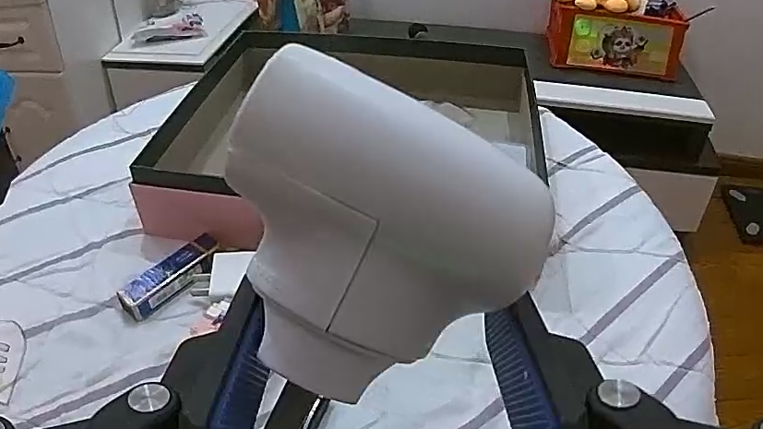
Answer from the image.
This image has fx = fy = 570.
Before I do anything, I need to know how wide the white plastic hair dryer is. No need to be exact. 5 cm or so.
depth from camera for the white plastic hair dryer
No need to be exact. The depth is 8 cm.
